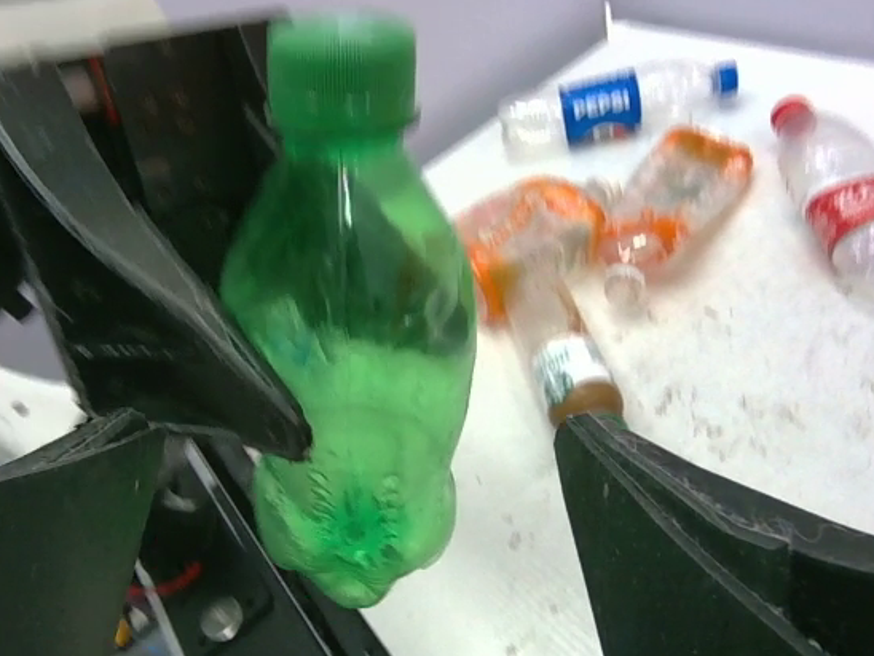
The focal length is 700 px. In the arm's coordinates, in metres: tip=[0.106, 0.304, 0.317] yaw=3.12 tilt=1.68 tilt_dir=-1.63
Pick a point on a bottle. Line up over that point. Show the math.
Bottle: pixel (343, 283)
Going straight down, the gripper lands: below the picture
Gap right in the picture ≈ 0.005 m
Gap up in the picture ≈ 0.020 m
Picture right, in the arm's axes = (cos(yaw), sin(yaw)) = (cos(3.12), sin(3.12)) = (-1.000, 0.022)
Picture up, in the arm's axes = (-sin(yaw), cos(yaw)) = (-0.022, -1.000)
Move = gap right * picture right + gap up * picture up = 0.005 * (-1.000, 0.022) + 0.020 * (-0.022, -1.000) = (-0.005, -0.020) m
New position = tip + move = (0.106, 0.304) + (-0.005, -0.020) = (0.101, 0.284) m
Length of the move = sqrt((-0.005)^2 + (-0.020)^2) = 0.021 m
Already lined up (within 0.02 m)? 0.021 >= 0.02, so no
